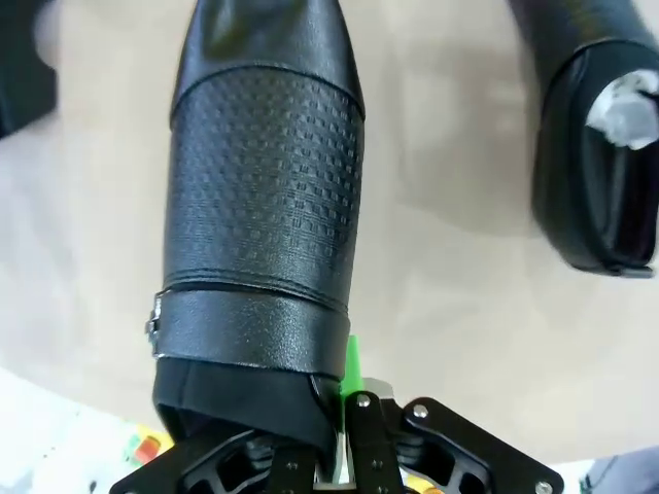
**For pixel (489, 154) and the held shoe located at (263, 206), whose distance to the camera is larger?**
pixel (489, 154)

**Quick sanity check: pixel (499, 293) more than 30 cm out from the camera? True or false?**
false

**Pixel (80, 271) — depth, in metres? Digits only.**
0.330

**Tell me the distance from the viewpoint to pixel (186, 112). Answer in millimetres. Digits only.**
110

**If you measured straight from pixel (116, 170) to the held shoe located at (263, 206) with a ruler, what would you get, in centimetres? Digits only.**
24.8

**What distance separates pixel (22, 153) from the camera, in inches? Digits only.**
11.5

